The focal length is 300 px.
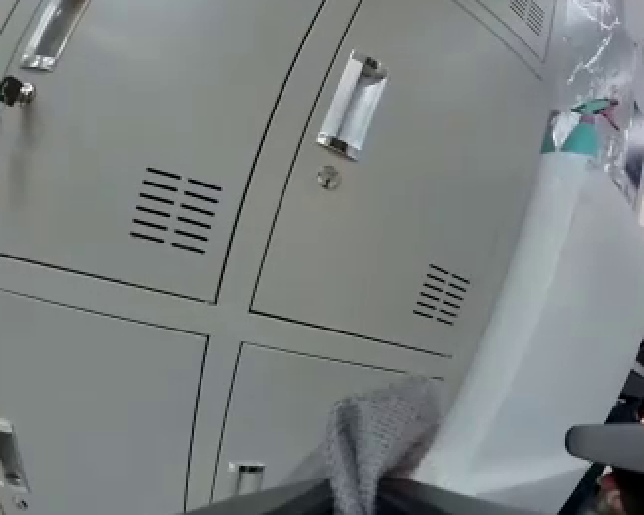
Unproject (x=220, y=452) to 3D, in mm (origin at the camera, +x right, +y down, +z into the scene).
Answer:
(-113, 198, 261)

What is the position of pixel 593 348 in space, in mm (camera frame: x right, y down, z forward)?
(468, 129, 378)

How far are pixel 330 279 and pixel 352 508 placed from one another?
8.78 inches

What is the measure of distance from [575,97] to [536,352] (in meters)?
0.51

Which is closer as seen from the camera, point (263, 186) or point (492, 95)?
point (263, 186)

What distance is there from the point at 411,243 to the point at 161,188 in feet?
0.78

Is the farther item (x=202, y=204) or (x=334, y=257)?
(x=334, y=257)

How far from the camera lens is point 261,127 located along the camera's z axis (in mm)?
254

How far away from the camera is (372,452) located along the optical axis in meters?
0.08

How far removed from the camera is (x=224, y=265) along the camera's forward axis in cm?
25.4

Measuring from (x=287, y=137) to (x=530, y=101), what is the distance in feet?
1.07

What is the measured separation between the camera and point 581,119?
1.407ft

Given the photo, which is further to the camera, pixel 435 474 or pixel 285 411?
pixel 435 474

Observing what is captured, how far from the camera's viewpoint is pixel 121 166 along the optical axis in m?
0.22

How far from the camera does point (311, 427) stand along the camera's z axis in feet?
0.95

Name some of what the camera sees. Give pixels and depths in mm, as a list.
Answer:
- cloth [380, 460]: 79 mm
- grey locker doors [103, 129]: 216 mm

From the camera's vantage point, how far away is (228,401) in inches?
10.37

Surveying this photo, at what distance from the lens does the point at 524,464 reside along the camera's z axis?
361mm
